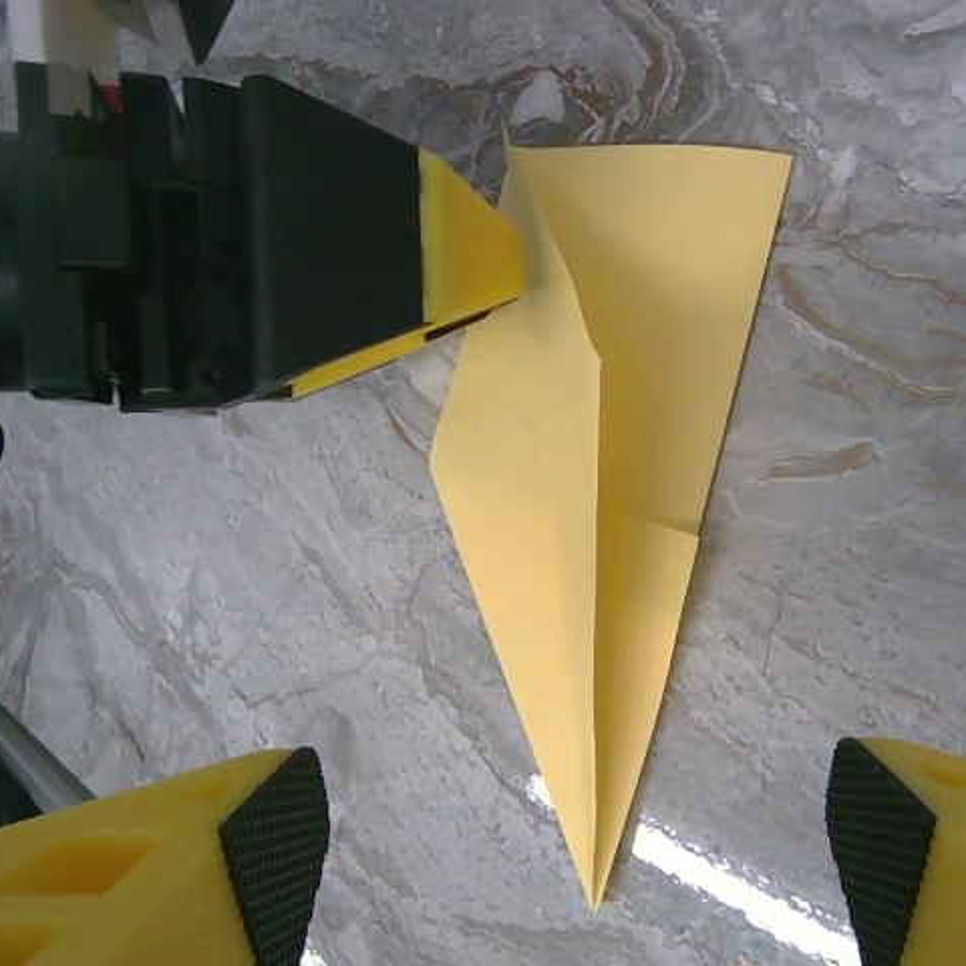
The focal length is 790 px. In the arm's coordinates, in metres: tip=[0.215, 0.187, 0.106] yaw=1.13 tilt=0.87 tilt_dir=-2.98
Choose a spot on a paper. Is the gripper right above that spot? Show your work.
Paper: pixel (580, 427)
Spot straight below the gripper: (823, 729)
Gap right in the picture ≈ -0.052 m
Gap up in the picture ≈ 0.076 m
Picture right, in the arm's axes = (cos(yaw), sin(yaw)) = (cos(1.13), sin(1.13)) = (0.427, 0.904)
Picture up, in the arm's axes = (-sin(yaw), cos(yaw)) = (-0.904, 0.427)
Move = gap right × picture right + gap up × picture up = -0.052 × (0.427, 0.904) + 0.076 × (-0.904, 0.427) = (-0.091, -0.015) m
Target = tip + move = (0.215, 0.187) + (-0.091, -0.015) = (0.124, 0.172) m
Distance to move = √((-0.091)² + (-0.015)²) = 0.092 m
Lined up (within 0.02 m)? 0.092 ≥ 0.02, so no
